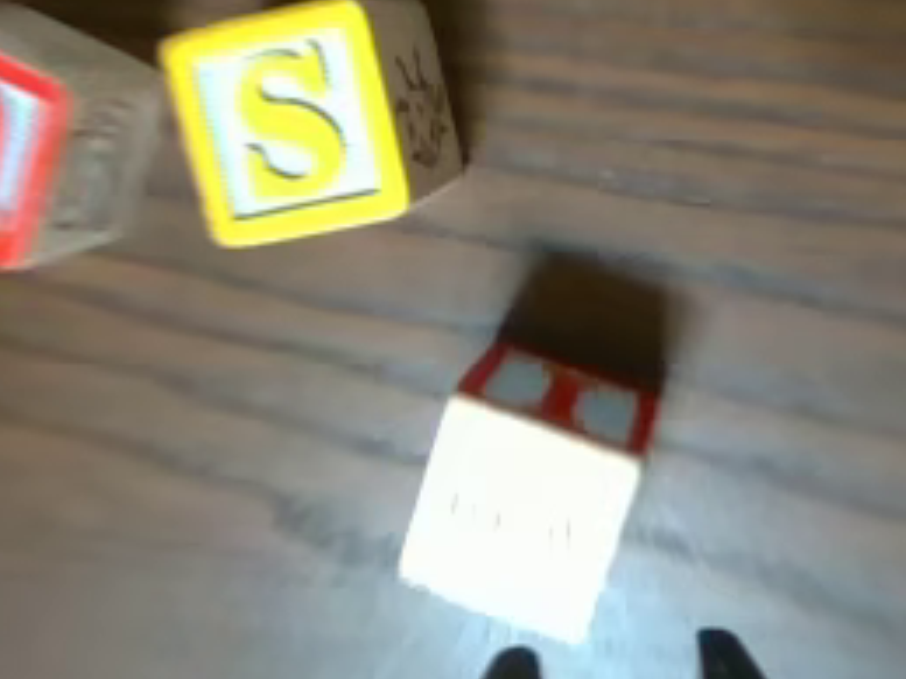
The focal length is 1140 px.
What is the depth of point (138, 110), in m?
0.181
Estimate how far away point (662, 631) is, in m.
0.199
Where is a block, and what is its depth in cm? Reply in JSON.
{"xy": [306, 82], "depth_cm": 15.4}
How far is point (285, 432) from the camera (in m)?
0.201
